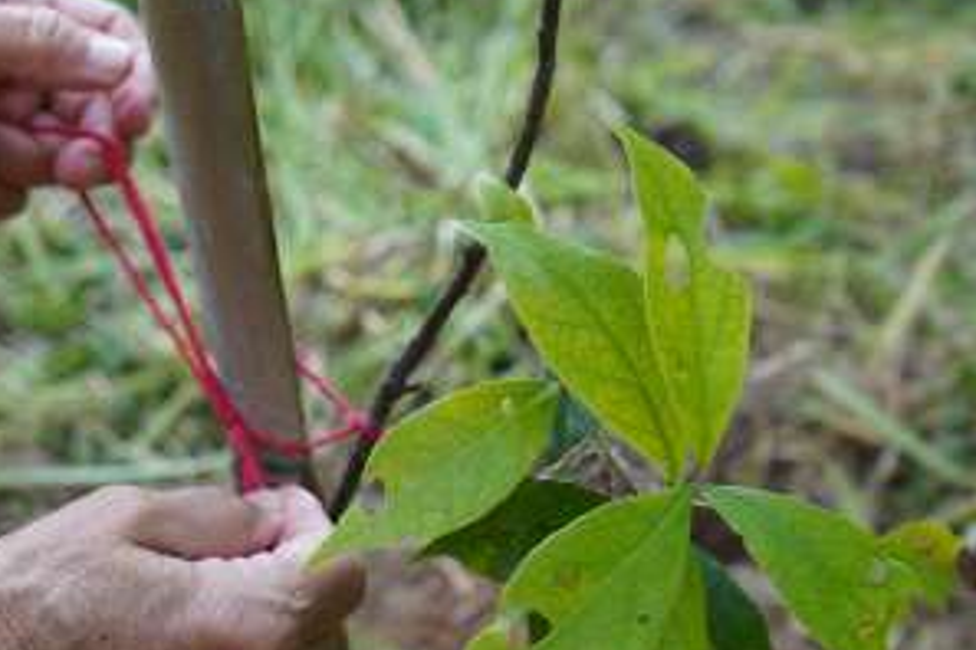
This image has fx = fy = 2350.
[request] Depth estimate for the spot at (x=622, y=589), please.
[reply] around 72.1 cm
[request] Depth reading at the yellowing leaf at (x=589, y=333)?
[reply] around 72.5 cm
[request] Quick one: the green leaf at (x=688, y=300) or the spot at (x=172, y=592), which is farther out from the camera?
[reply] the spot at (x=172, y=592)
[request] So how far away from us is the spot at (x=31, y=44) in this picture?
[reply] around 99.0 cm
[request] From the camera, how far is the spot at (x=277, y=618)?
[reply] around 83.2 cm
